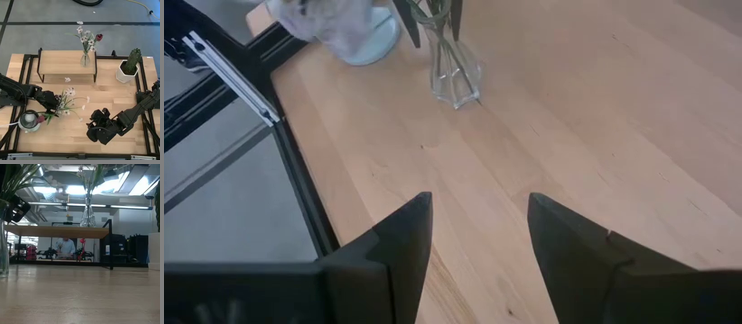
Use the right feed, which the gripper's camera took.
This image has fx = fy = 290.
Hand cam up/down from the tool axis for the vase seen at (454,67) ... up
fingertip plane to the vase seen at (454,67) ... 29.4 centimetres
